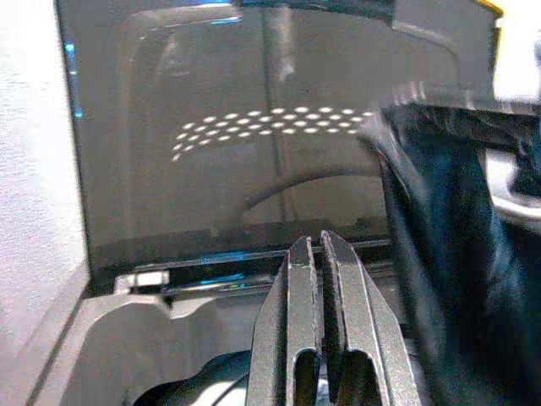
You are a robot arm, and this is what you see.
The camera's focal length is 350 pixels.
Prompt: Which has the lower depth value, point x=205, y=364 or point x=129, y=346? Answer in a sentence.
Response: Point x=129, y=346 sits closer.

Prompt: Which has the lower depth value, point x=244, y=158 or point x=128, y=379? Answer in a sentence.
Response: Point x=128, y=379 sits closer.

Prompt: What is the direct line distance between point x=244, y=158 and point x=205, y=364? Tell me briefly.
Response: Just about 8.0 inches.

